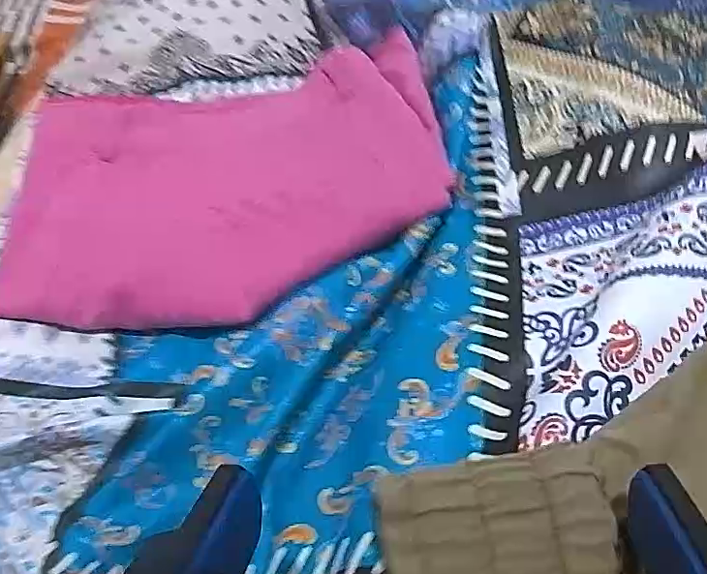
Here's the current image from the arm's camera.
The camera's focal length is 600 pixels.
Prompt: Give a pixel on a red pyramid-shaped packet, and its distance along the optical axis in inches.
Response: I don't see the red pyramid-shaped packet anywhere in the frame.

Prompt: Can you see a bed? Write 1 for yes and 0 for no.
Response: 1

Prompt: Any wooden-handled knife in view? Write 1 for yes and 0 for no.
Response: 0

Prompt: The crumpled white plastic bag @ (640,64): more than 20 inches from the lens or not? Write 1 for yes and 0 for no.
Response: This photo doesn't show any crumpled white plastic bag.

